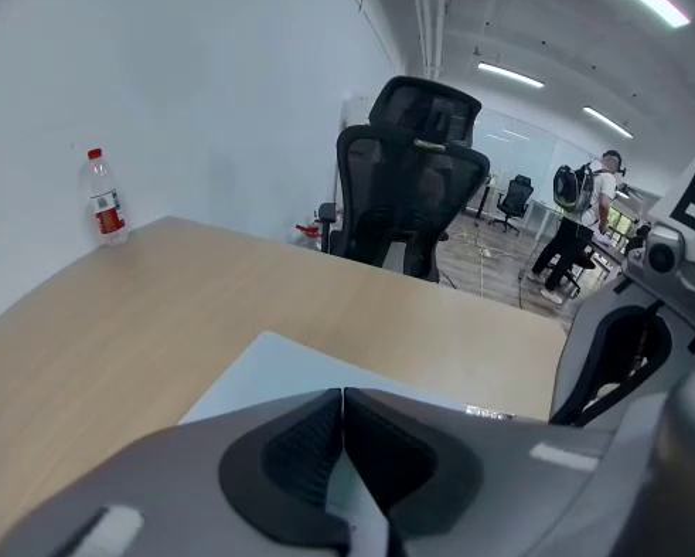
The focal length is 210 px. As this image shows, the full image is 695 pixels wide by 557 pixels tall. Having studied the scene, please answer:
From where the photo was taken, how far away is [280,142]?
87.1 cm

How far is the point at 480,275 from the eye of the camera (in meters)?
2.195

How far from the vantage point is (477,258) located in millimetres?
2557

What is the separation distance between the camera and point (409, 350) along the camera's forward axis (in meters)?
0.227

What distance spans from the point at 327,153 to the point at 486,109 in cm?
501.1

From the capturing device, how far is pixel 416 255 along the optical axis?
853mm

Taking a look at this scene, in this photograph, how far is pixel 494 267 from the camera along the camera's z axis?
7.998 feet

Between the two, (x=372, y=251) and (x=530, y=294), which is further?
(x=530, y=294)

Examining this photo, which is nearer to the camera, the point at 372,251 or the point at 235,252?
the point at 235,252

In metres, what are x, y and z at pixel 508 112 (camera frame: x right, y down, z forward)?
(3.613, -3.748, 3.429)

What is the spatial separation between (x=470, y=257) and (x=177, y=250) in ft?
9.607

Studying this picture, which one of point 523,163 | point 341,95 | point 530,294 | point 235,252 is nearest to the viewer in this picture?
point 235,252

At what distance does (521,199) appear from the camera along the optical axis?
3755mm

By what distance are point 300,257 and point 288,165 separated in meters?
0.826

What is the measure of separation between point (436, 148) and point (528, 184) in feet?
16.561

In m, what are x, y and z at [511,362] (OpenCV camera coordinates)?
(0.207, 0.104, 0.220)

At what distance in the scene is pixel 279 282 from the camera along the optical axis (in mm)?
304

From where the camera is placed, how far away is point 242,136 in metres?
0.663

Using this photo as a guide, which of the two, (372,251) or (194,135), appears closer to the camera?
(194,135)

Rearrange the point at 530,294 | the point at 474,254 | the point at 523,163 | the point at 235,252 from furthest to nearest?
1. the point at 523,163
2. the point at 474,254
3. the point at 530,294
4. the point at 235,252

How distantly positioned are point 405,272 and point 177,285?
77.4 cm

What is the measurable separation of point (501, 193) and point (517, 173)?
0.608 m

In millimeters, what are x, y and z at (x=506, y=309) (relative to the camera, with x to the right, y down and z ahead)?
(266, 51, 309)
